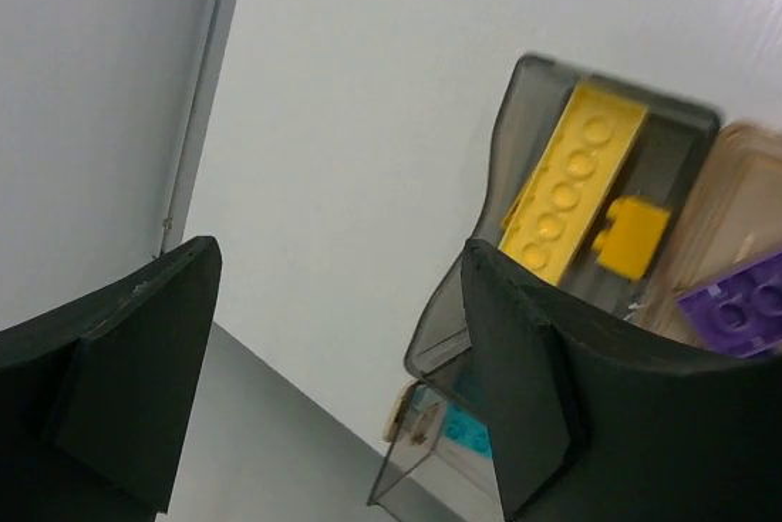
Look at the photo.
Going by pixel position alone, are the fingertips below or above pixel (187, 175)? below
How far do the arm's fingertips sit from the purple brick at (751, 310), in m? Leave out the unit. 0.181
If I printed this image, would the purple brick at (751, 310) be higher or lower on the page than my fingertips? lower
